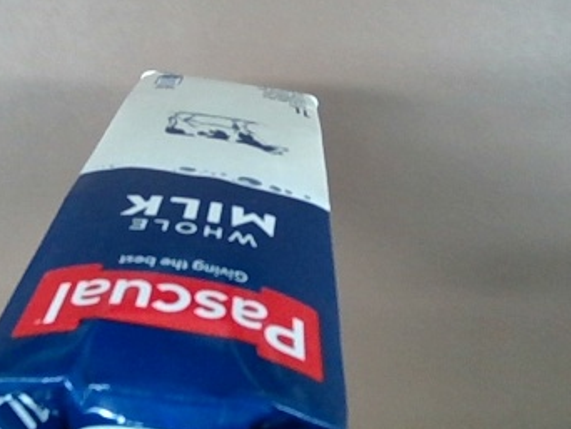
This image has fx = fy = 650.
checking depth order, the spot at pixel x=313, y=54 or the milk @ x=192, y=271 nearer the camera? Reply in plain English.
The milk @ x=192, y=271 is closer to the camera.

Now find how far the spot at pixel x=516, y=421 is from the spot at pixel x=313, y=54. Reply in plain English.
I get 309 mm.

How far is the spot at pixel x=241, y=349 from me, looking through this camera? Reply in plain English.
Around 111 mm.

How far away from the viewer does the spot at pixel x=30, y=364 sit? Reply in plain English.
Close to 103 mm.

